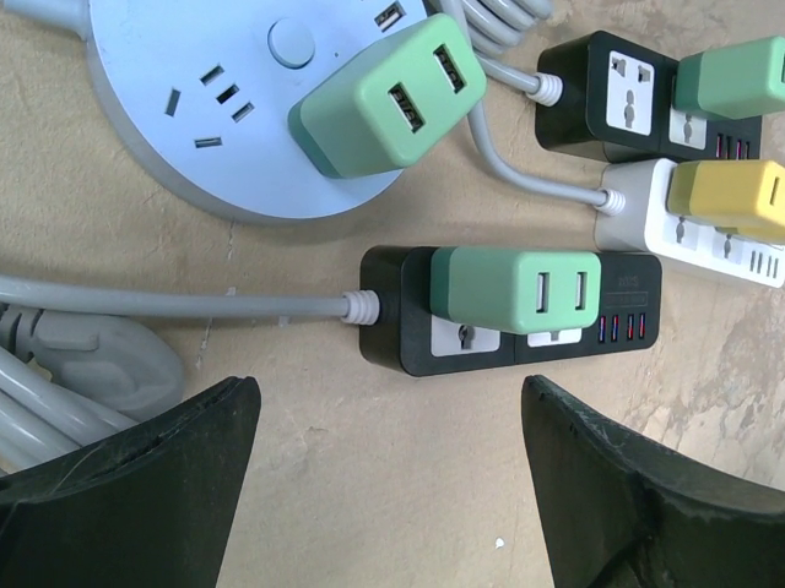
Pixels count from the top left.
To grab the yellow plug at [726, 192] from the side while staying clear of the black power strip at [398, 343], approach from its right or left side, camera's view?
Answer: right
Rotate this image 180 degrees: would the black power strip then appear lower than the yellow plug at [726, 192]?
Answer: no
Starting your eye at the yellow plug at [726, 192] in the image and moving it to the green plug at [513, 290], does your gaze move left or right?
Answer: left
